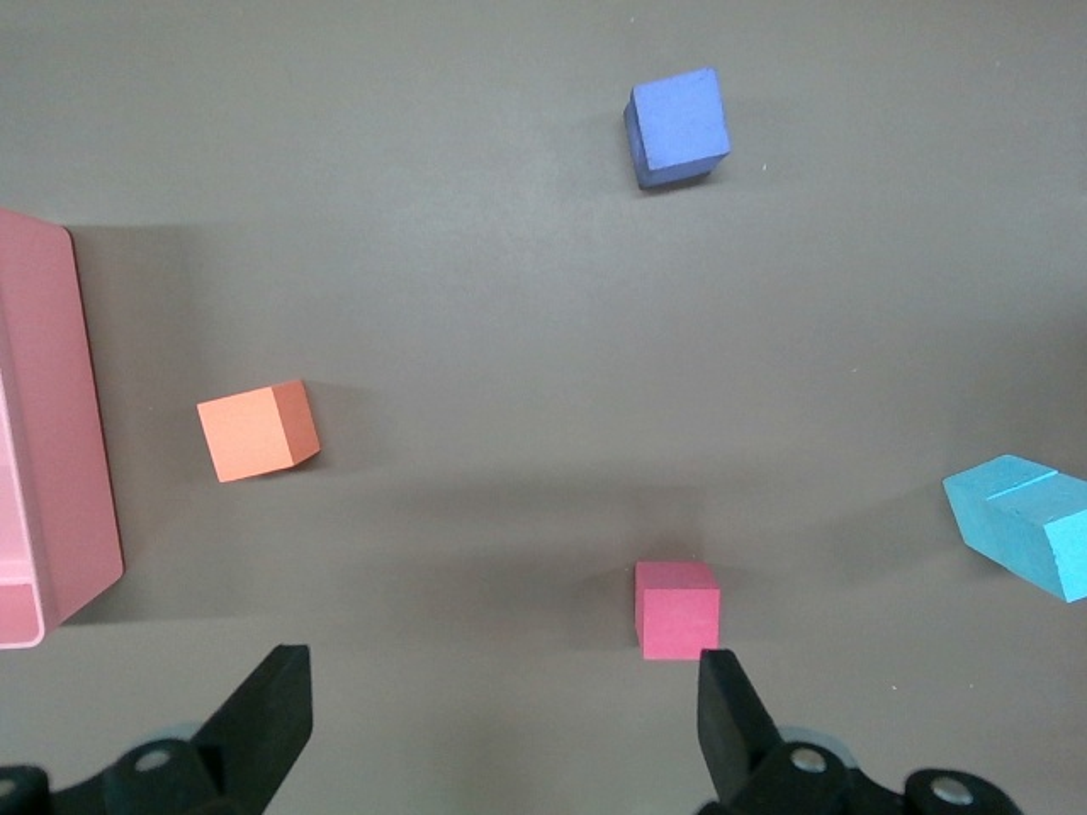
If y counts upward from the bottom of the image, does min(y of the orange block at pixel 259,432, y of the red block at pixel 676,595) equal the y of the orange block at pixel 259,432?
No
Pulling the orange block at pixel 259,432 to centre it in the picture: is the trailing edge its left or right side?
Left
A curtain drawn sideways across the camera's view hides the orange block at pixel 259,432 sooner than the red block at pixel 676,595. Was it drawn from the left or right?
Left
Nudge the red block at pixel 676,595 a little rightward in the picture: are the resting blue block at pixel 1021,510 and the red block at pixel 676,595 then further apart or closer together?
Closer together
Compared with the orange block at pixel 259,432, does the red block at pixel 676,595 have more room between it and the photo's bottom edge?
No
